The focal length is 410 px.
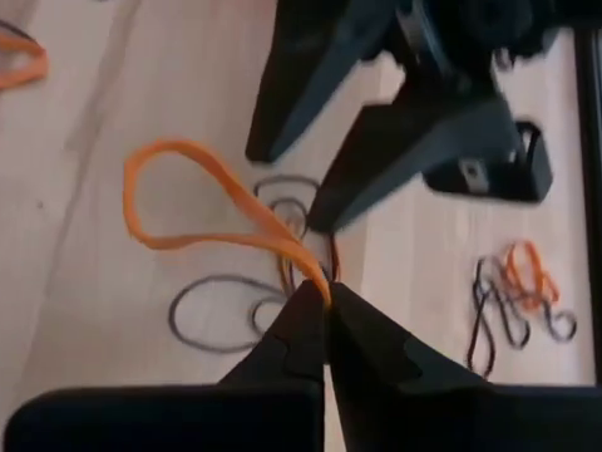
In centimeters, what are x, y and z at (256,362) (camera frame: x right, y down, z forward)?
(-0.7, 2.1, 6.4)

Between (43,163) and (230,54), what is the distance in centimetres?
13.5

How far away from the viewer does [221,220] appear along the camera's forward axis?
0.244 m

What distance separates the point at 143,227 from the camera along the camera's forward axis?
0.220 m

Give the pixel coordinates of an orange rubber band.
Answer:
(188, 190)

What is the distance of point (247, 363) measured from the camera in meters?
0.064

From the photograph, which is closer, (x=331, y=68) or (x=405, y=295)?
(x=331, y=68)

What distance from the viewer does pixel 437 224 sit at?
0.340 metres

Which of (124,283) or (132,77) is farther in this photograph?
(132,77)

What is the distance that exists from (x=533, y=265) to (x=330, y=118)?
25.1 centimetres

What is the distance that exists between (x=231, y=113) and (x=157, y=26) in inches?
2.65

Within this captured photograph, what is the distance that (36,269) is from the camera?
0.191 metres

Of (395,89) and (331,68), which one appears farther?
(395,89)

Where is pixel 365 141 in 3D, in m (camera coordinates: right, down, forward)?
(0.024, -0.031, 0.153)

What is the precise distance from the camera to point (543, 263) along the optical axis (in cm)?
40.8

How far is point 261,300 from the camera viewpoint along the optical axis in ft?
0.814

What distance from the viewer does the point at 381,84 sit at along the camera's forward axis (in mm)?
336

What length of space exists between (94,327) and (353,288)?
0.538 feet
